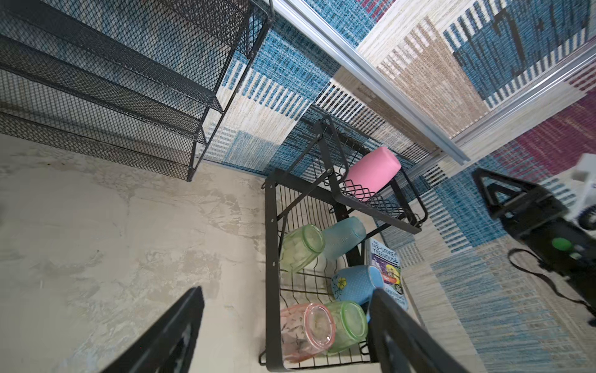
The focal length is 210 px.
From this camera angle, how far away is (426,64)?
489 millimetres

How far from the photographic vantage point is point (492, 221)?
642 millimetres

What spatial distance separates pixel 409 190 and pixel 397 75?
1.674 ft

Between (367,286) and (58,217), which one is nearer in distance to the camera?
(58,217)

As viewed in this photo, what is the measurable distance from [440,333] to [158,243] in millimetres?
887

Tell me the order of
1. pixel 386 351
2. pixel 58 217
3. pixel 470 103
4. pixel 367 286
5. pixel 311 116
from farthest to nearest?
pixel 470 103 > pixel 311 116 > pixel 367 286 > pixel 58 217 > pixel 386 351

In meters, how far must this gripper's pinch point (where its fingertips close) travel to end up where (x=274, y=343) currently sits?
0.324

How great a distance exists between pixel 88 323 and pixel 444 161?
3.338 feet

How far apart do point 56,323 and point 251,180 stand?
0.422 metres

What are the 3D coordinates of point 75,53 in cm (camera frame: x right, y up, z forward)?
(-33.9, 19.1, 33.1)

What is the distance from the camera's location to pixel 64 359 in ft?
0.826

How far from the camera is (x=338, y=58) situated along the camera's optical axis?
0.367 metres

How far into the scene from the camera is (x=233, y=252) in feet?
1.469

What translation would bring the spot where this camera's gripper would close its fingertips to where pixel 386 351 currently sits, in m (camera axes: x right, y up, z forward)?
(0.038, -0.012, -0.014)

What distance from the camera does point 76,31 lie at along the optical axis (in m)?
0.313

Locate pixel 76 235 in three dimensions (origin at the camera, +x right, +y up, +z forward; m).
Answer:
(-0.325, -0.078, 0.319)

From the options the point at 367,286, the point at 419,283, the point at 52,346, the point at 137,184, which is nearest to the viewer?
the point at 52,346

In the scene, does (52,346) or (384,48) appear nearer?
(52,346)

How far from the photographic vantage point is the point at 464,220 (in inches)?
27.45

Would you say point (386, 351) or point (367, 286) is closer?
point (386, 351)

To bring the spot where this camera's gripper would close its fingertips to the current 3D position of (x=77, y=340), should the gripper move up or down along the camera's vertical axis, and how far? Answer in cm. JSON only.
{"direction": "down", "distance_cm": 14.0}

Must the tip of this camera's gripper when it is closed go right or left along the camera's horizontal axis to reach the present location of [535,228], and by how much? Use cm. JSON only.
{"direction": "right", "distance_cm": 34.3}

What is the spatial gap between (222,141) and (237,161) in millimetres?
79

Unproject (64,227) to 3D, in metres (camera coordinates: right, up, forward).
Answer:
(-0.341, -0.066, 0.316)

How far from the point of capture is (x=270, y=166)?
2.141 ft

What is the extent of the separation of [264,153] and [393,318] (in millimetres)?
556

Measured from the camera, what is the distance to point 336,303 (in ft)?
1.372
